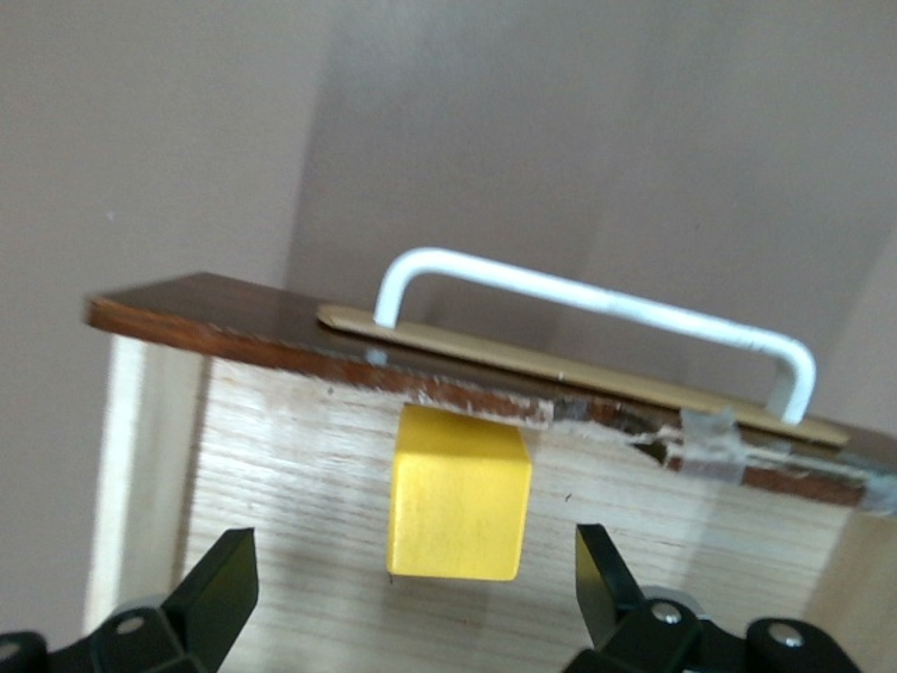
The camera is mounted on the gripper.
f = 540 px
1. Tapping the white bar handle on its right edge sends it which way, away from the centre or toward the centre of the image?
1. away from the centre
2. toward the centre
2. toward the centre
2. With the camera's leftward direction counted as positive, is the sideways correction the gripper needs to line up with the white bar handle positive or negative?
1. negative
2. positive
1. negative
